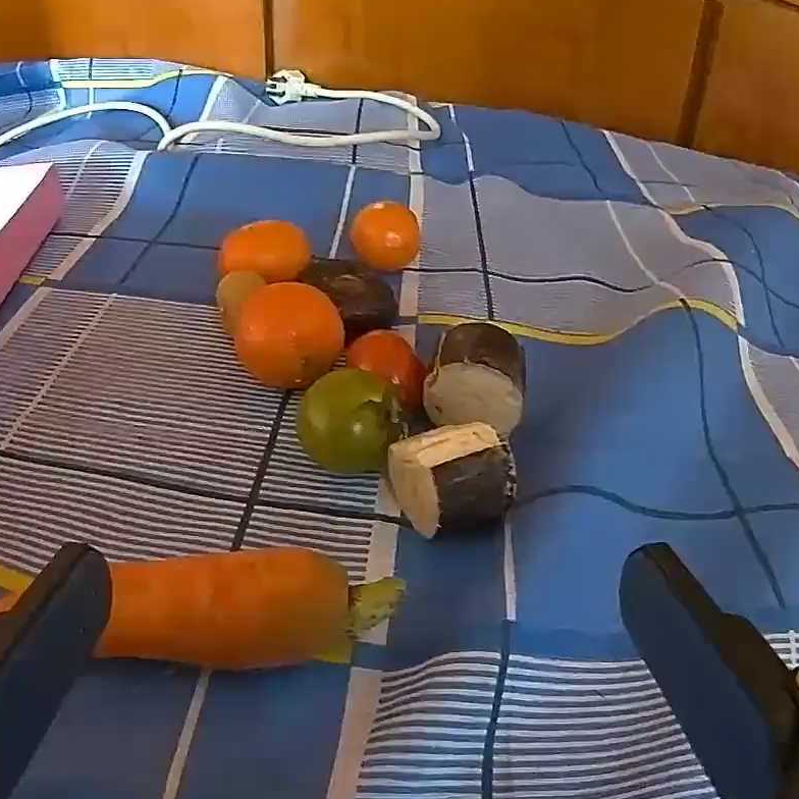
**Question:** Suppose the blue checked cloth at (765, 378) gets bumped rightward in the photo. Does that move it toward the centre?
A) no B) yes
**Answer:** A) no

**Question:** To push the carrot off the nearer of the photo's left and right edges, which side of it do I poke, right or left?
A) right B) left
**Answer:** A) right

